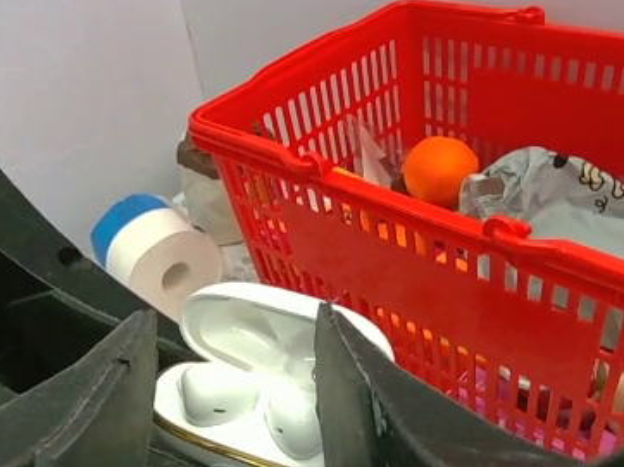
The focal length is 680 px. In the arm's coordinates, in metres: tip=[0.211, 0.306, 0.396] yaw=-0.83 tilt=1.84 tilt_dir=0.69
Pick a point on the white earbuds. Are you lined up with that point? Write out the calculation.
White earbuds: at (290, 419)
Spot straight below the gripper: (249, 380)
Offset right in the picture: about 0.009 m
Offset up in the picture: about -0.015 m
Picture right, in the arm's axes = (cos(yaw), sin(yaw)) = (cos(-0.83), sin(-0.83)) = (0.675, -0.738)
Picture up, in the arm's axes = (-sin(yaw), cos(yaw)) = (0.738, 0.675)
Move = offset right * picture right + offset up * picture up = 0.009 * (0.675, -0.738) + (-0.015) * (0.738, 0.675) = (-0.005, -0.017) m
Goal = tip + move = (0.211, 0.306) + (-0.005, -0.017) = (0.206, 0.289) m
Distance to move = sqrt((-0.005)^2 + (-0.017)^2) = 0.018 m
Lined up (within 0.02 m)? 0.018 < 0.02, so yes
